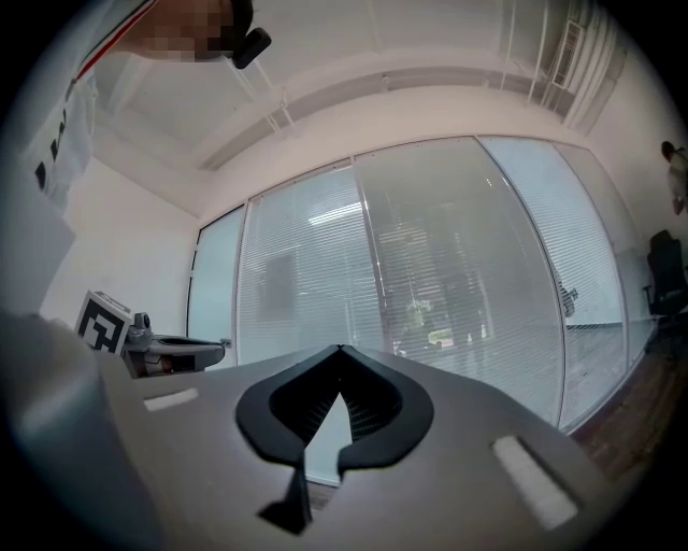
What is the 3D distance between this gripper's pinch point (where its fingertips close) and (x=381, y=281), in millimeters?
622

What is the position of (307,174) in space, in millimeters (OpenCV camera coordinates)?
(-260, -688, 1026)

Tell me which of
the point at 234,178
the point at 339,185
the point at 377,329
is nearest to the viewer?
the point at 377,329

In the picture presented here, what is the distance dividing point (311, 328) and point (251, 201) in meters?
1.14

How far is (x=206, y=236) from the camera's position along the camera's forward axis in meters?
1.32

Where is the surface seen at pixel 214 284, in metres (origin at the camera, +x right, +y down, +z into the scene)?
(-1.042, 0.096, 1.088)

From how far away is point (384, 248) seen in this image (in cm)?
73.3

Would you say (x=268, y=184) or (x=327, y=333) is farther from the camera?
(x=268, y=184)

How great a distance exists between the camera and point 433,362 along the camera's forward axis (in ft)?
1.80

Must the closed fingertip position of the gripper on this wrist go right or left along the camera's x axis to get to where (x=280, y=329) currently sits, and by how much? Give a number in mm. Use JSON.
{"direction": "left", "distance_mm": 343}

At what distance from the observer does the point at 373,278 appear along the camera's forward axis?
0.72 m

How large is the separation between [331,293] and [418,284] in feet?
1.31

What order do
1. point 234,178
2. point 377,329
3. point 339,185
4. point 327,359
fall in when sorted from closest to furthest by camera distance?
point 327,359 → point 377,329 → point 339,185 → point 234,178

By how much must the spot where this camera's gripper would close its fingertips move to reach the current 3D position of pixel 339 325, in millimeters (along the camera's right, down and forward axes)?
(-20, 191, 620)

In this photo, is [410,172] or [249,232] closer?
[410,172]

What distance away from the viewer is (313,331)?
758 mm

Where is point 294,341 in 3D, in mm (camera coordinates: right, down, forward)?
(-261, 354, 774)

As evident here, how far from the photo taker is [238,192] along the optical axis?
1.30m

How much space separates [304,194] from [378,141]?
0.62 metres

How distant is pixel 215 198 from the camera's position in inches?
57.66

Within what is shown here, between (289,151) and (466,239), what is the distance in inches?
59.06

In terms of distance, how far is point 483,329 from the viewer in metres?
0.51

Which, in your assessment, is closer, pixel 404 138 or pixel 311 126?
pixel 404 138

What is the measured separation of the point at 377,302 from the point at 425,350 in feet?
0.91

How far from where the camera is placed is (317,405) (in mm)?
79

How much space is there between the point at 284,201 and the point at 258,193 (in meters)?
0.34

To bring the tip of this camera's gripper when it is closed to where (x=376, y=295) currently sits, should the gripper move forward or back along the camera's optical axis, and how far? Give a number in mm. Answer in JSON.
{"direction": "forward", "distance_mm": 596}
